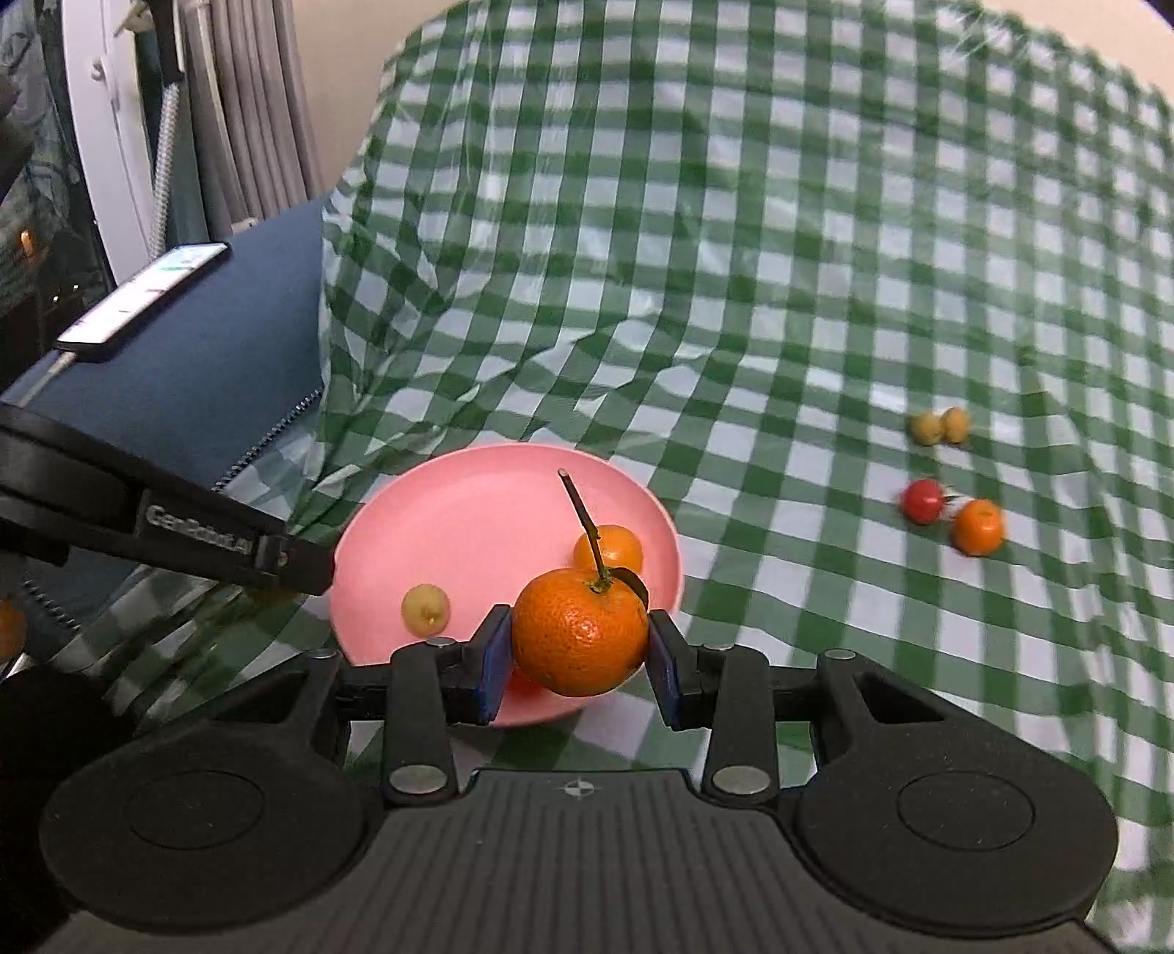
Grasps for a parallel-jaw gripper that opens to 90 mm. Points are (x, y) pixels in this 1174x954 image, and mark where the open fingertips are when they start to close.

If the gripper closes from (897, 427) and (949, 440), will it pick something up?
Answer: No

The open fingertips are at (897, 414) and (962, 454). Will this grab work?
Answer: Yes

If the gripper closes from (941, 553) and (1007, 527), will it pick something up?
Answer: Yes

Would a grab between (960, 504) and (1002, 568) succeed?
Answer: Yes

